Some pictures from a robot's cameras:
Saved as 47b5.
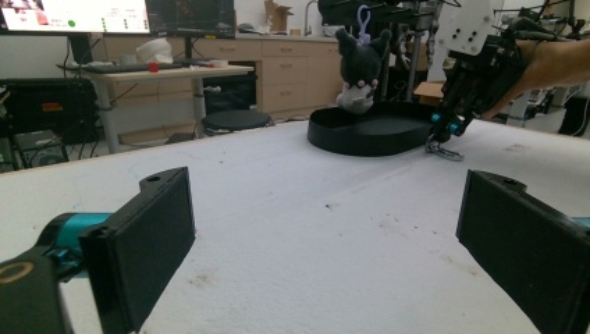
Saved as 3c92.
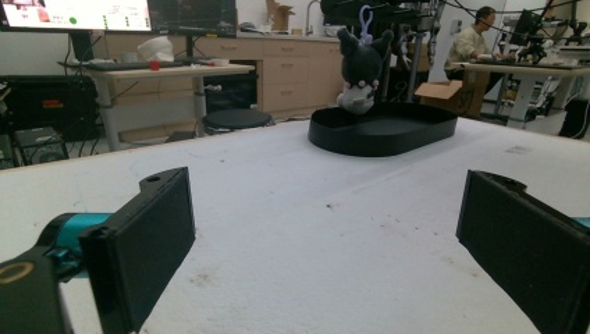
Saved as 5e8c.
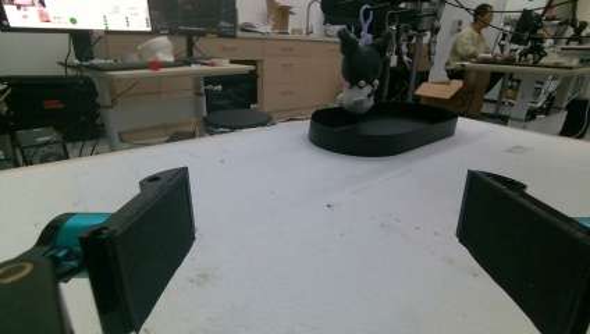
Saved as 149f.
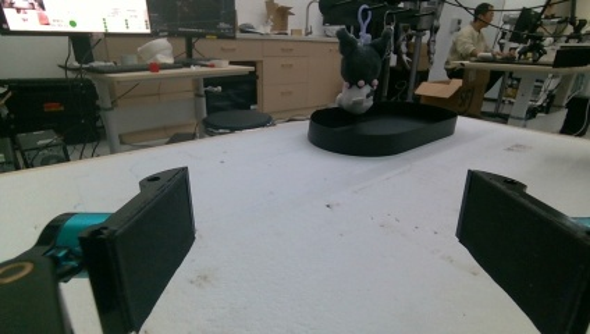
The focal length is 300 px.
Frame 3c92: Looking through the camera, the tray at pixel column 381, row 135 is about 0.383 meters away.
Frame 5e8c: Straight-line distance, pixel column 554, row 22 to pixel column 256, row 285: 2.851 meters.
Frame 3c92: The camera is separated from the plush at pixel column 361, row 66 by 0.461 meters.
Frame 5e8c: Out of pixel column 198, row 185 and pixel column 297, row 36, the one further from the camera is pixel column 297, row 36.
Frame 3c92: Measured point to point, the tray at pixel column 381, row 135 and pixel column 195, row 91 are 1.807 meters apart.
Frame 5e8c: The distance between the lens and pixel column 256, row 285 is 0.180 meters.
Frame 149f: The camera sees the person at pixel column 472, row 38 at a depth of 2.608 meters.
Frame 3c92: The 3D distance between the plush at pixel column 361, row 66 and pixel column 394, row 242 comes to 0.319 meters.
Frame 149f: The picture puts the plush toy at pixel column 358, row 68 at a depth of 0.468 meters.
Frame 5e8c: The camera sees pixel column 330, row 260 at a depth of 0.203 meters.
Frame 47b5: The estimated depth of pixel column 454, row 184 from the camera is 0.321 meters.
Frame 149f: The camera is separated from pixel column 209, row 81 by 2.419 meters.
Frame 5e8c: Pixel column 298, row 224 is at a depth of 0.242 meters.
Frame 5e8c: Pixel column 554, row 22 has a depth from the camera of 2.087 meters.
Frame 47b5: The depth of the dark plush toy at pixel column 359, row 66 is 0.454 meters.
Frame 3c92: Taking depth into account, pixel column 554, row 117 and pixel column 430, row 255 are 2.956 meters apart.
